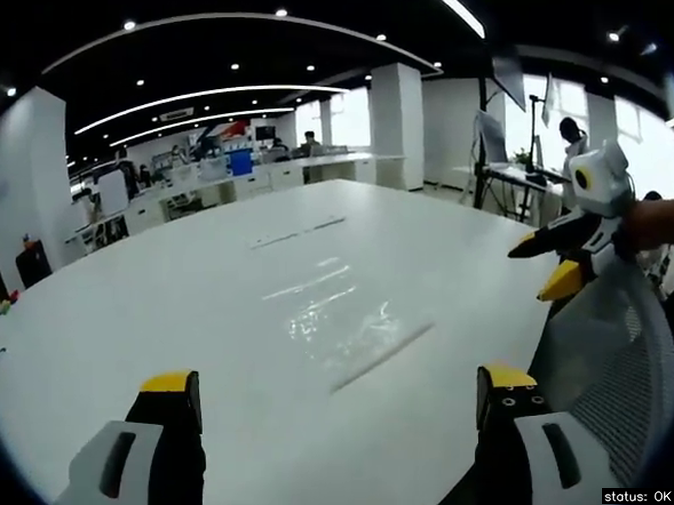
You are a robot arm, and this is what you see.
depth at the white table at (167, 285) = 0.43 m.
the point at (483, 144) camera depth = 0.80 m.
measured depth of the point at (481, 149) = 0.80 m.
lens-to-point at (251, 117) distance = 6.08 m.
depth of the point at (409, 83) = 3.88 m.
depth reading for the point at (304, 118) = 6.59 m.
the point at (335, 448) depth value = 0.16 m.
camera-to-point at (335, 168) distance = 3.51 m.
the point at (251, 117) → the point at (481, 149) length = 7.12 m.
